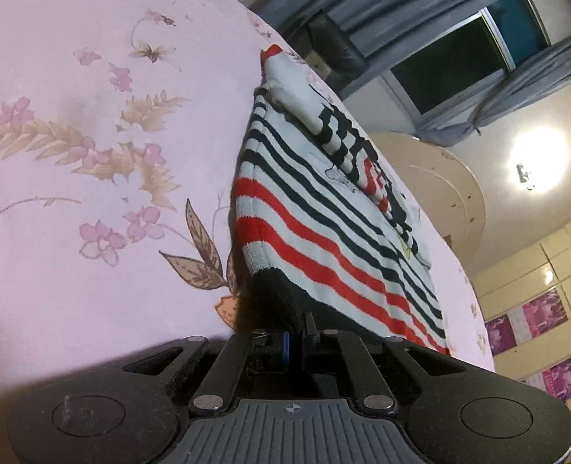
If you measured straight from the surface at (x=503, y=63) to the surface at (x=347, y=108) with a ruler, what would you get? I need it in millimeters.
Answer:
1260 millimeters
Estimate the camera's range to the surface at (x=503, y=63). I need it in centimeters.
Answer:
134.1 centimeters
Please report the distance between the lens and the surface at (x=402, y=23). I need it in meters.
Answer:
1.230 meters
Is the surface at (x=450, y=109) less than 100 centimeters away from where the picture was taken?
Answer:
No
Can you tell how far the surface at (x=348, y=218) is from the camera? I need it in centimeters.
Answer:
29.0 centimeters
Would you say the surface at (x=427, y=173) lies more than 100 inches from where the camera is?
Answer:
No
